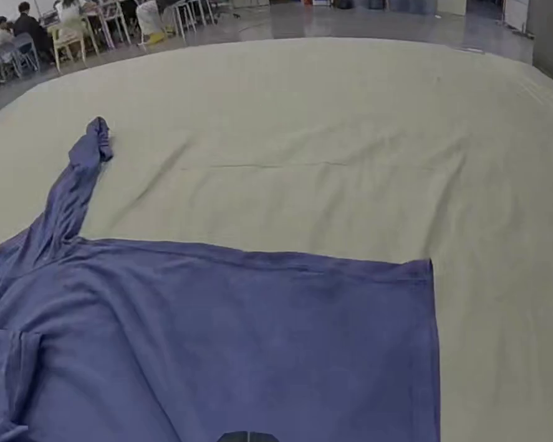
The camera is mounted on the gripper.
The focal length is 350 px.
[request] As seen in the photo, which lies farther from the camera: the surface at (545, 304) or the surface at (462, 226)?
[reply] surface at (462, 226)
[request] As seen in the photo, which lies farther from the camera: the surface at (389, 424) or the surface at (75, 224)?
[reply] surface at (75, 224)
[request] As seen in the photo, which lies farther from the camera: the surface at (308, 149) or the surface at (136, 366)?
[reply] surface at (308, 149)
[request] How far from the surface at (462, 226) is the surface at (308, 149)? Use m. Round it.
[reply] 0.23
[request] how far is the surface at (75, 224) from the surface at (389, 424) in real life
Use m. Round it.
[reply] 0.43
[request] Checking: how far is the surface at (255, 414) from my camera right now? Use m. Round it.
[reply] 0.22
[request] what is distance between the surface at (545, 304) and the surface at (136, 366)
Use m. Round it.
[reply] 0.38
